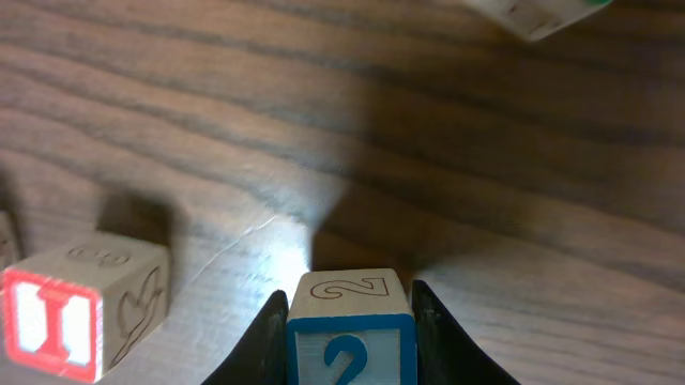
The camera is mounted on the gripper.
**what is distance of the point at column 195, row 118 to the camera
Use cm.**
10.7 cm

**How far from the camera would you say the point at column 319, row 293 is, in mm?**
90 mm

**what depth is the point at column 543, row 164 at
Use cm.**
9.5 cm

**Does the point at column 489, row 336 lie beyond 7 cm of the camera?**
yes

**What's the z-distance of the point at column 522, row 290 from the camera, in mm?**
103 mm

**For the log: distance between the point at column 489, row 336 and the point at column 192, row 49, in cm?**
12.6 cm

